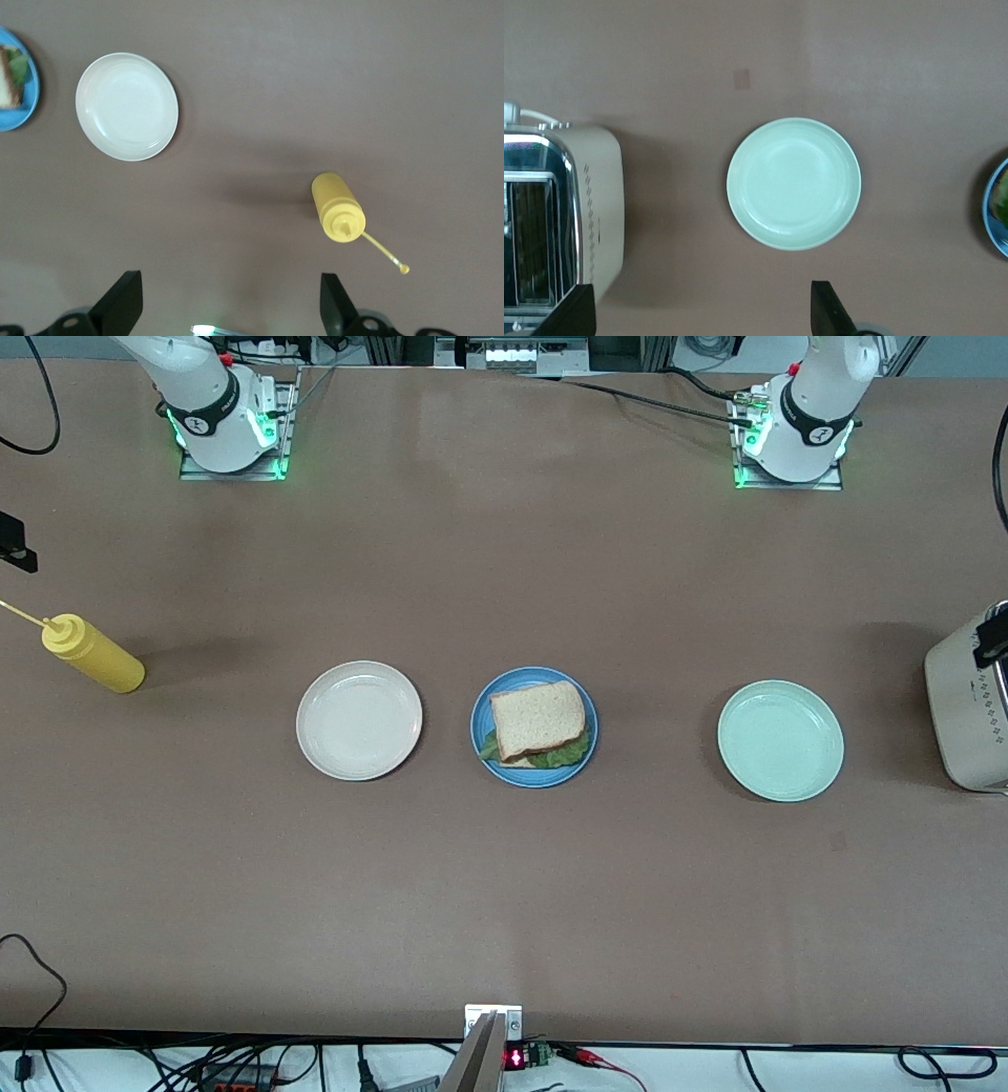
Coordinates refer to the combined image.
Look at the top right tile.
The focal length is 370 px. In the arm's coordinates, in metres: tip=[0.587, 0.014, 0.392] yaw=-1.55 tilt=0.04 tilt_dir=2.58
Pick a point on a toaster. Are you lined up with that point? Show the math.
Toaster: pixel (525, 228)
Where the gripper would land: (727, 162)
Error right in the image ≈ -0.225 m
Error up in the image ≈ -0.048 m
Image right, in the arm's axes = (cos(yaw), sin(yaw)) = (cos(-1.55), sin(-1.55)) = (0.021, -1.000)
Image up, in the arm's axes = (-sin(yaw), cos(yaw)) = (1.000, 0.021)
Move = error right · image right + error up · image up = -0.225 · (0.021, -1.000) + (-0.048) · (1.000, 0.021) = (-0.053, 0.224) m
New position = tip + move = (0.587, 0.014) + (-0.053, 0.224) = (0.534, 0.238) m
Distance to move = √((-0.053)² + 0.224²) = 0.230 m
Lined up (within 0.02 m)? 0.230 ≥ 0.02, so no
